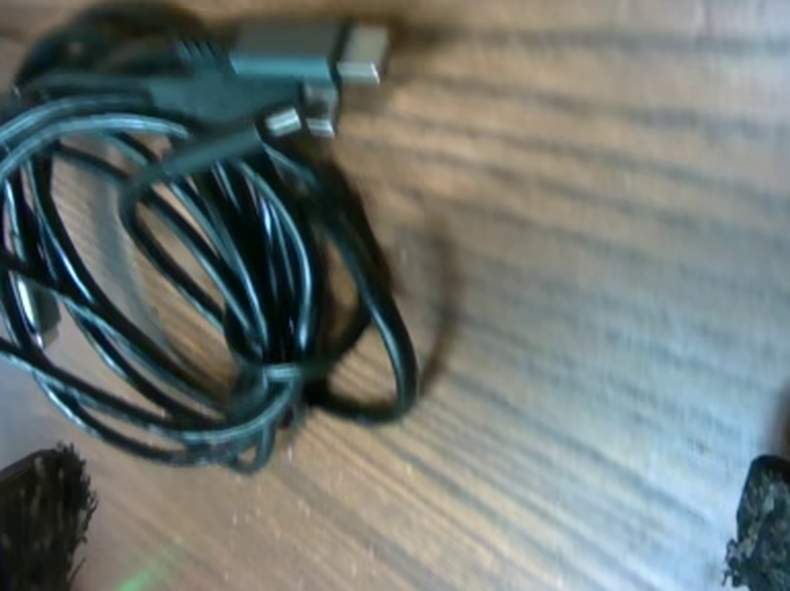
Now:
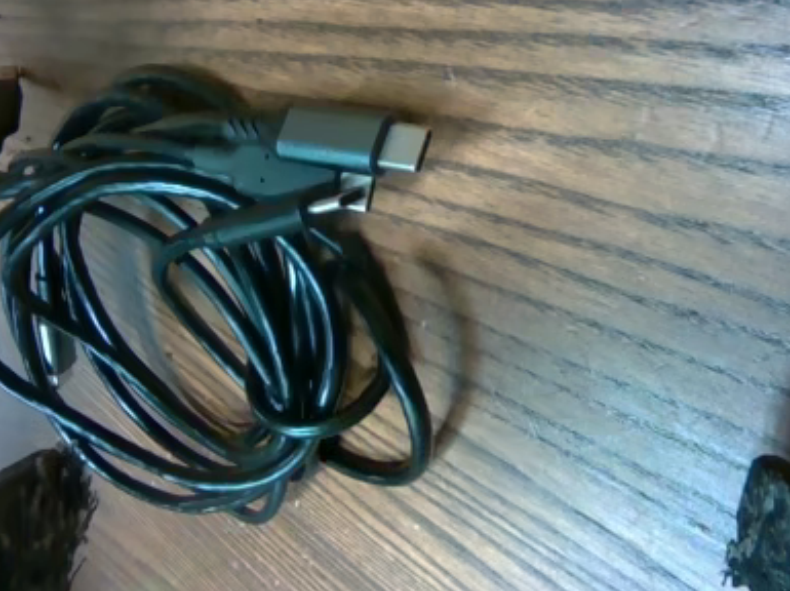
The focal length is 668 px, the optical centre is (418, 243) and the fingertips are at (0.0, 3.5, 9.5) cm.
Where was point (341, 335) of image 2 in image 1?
[319, 271]
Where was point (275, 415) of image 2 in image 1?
[257, 359]
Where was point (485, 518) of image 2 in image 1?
[477, 454]
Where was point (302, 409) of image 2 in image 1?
[282, 350]
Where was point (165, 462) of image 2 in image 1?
[153, 416]
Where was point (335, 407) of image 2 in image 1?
[316, 346]
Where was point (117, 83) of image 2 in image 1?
[74, 20]
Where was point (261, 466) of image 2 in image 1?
[247, 413]
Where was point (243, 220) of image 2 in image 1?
[200, 143]
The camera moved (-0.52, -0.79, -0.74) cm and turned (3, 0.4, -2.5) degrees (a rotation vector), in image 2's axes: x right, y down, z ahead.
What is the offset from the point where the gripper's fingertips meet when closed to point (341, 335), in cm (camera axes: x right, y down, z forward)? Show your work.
Same point in image 1: (319, 271)
Lens distortion: small
Without the rotation = (319, 271) rotated by (-3, -0.4, 2.5) degrees = (312, 302)
Shift in y = 302 - 335 = -33 px
Pixels from centre = 302 - 243 = 59 px
Depth = (focal length * move down - pixels from centre * move ahead) / shift = (668 * (-0.79) - 59 * (-0.74)) / (-33) = (-527.72 - (-43.66)) / (-33) = -484.06 / (-33) = 14.7 cm
Right of the camera = (x - centre x) * depth / focal length = (341 - 418) * 14.7 / 668 = -1.7 cm
Down from the camera = (y - centre y) * depth / focal length = (335 - 243) * 14.7 / 668 = 2.0 cm
From the fingertips = (right, down, depth) - fingertips = (-1.7, 2.0, 14.7) - (0.0, 3.5, 9.5) = (-1.7, -1.5, 5.2) cm
Between the fingers? no
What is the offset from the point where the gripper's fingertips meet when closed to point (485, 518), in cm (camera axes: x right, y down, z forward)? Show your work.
Same point in image 1: (477, 454)
Lens distortion: small
Without the rotation = (477, 454) rotated by (-3, -0.4, 2.5) degrees = (463, 495)
Shift in y = 495 - 518 = -23 px
Pixels from centre = 495 - 243 = 252 px
Depth = (focal length * move down - pixels from centre * move ahead) / shift = (668 * (-0.79) - 252 * (-0.74)) / (-23) = (-527.72 - (-186.48)) / (-23) = -341.24 / (-23) = 14.8 cm
Right of the camera = (x - centre x) * depth / focal length = (485 - 418) * 14.8 / 668 = 1.5 cm
Down from the camera = (y - centre y) * depth / focal length = (518 - 243) * 14.8 / 668 = 6.1 cm
From the fingertips = (right, down, depth) - fingertips = (1.5, 6.1, 14.8) - (0.0, 3.5, 9.5) = (1.5, 2.6, 5.3) cm
Between the fingers? no
